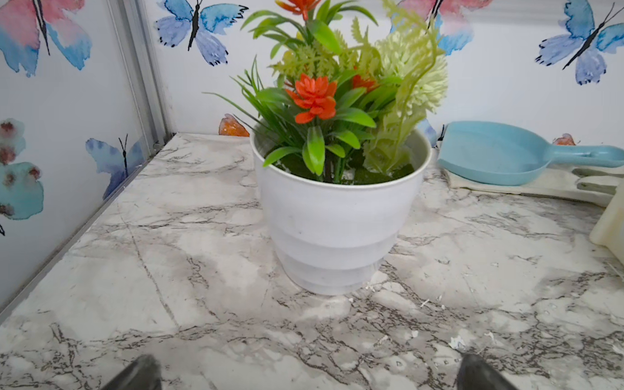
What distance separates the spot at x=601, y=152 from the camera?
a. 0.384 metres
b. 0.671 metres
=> a
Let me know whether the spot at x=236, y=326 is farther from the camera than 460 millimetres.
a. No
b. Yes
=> a
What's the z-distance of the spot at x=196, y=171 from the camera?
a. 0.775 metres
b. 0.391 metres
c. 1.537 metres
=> b
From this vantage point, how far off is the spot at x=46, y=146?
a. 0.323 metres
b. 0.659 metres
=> a
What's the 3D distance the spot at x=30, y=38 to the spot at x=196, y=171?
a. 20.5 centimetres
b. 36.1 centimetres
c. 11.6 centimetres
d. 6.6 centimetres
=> a
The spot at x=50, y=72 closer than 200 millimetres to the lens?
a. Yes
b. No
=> b
